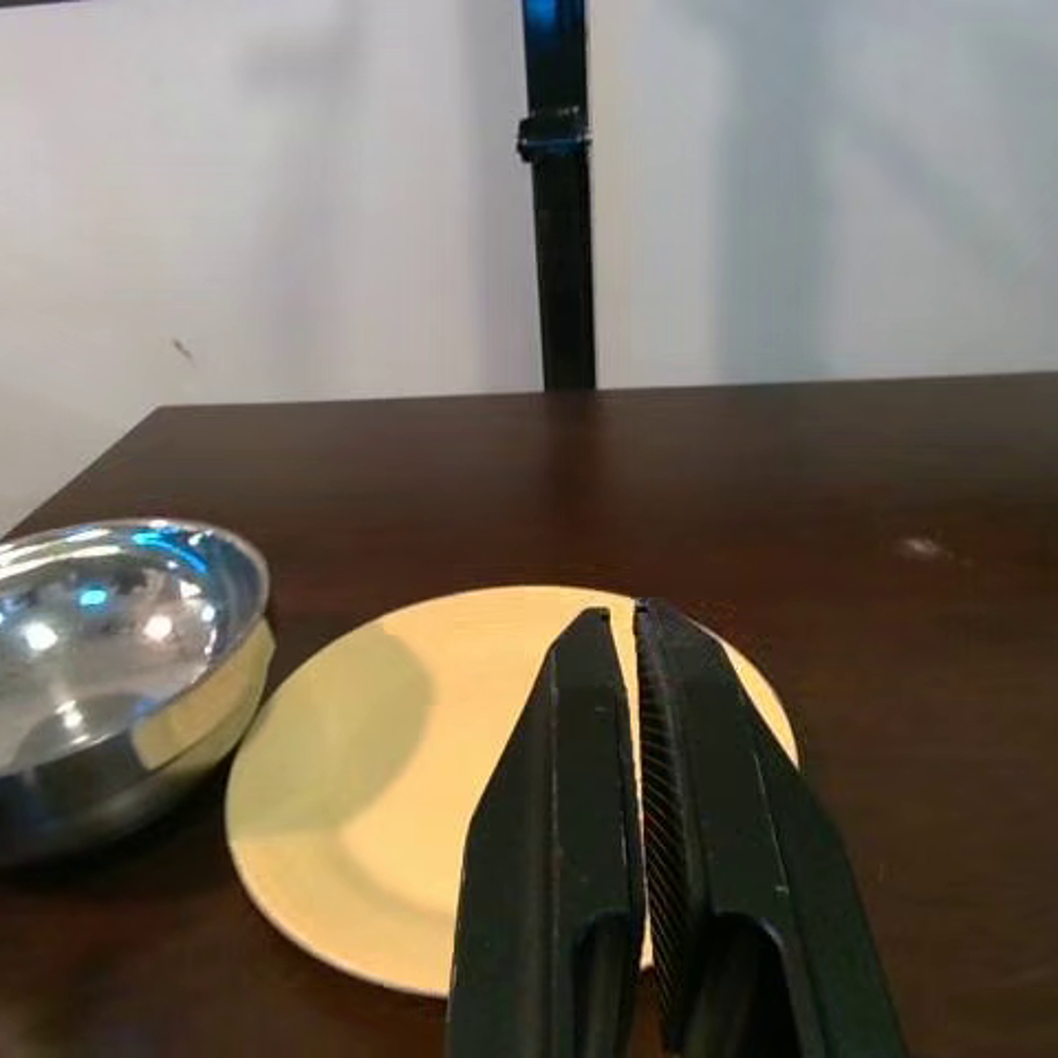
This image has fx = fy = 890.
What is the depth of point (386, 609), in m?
0.435
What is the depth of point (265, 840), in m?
0.302
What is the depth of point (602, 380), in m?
1.039
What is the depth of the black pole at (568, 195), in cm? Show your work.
True size ≈ 4.7 cm
Opposite edges: (533, 196), (588, 195)
Size in pixels = √((588 − 533)² + (196 − 195)²) = 55 px
Distance from the camera = focal length × true size ÷ size in pixels = 890 × 4.7 ÷ 55 = 76.1 cm
